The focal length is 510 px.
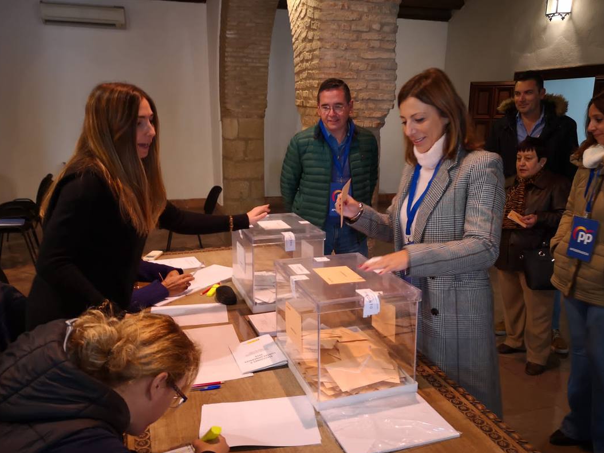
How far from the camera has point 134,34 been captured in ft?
25.8

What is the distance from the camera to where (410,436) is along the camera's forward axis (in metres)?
1.21

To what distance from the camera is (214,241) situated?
22.2 feet

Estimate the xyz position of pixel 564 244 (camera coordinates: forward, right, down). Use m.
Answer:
(2.31, 1.22, 0.08)

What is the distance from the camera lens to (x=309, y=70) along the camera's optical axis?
13.2 ft

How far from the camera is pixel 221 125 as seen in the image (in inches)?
303

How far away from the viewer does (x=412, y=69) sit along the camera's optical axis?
910 cm

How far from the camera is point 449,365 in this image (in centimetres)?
169

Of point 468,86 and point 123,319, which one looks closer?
point 123,319

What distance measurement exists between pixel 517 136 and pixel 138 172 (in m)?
2.76

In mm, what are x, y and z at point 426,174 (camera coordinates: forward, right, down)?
(1743, 433, -180)

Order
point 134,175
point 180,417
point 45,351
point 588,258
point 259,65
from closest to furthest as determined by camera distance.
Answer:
point 45,351 < point 180,417 < point 134,175 < point 588,258 < point 259,65

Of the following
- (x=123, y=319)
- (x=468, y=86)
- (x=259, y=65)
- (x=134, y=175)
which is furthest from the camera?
(x=468, y=86)

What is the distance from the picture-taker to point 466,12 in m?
8.51

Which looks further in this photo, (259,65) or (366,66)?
(259,65)

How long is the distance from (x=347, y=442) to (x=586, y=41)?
6.50 m

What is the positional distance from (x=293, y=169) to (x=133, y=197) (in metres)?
1.64

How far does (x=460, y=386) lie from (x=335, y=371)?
0.41 metres

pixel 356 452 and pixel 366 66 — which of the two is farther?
pixel 366 66

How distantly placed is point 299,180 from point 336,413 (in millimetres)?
2103

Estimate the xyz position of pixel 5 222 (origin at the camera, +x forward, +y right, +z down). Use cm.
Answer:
(497, -286, -4)

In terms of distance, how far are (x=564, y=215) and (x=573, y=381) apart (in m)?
0.80

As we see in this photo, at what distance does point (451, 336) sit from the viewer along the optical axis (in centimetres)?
168
